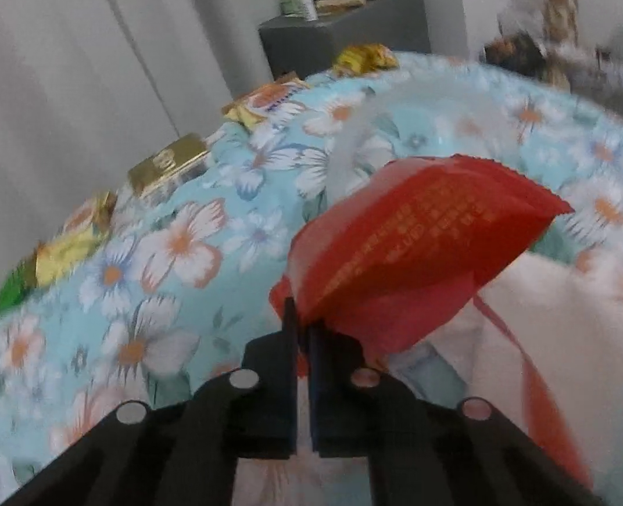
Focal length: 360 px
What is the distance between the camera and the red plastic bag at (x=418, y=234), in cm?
9.2

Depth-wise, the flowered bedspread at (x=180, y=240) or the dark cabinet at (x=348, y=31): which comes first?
flowered bedspread

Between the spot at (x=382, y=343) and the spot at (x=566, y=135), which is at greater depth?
spot at (x=566, y=135)

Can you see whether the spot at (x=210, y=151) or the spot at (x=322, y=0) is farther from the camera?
spot at (x=322, y=0)

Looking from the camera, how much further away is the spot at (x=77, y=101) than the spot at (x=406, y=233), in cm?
58.5

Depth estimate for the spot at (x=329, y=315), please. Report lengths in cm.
10.5

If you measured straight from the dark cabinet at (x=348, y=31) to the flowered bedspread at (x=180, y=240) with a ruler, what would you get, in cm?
94.4

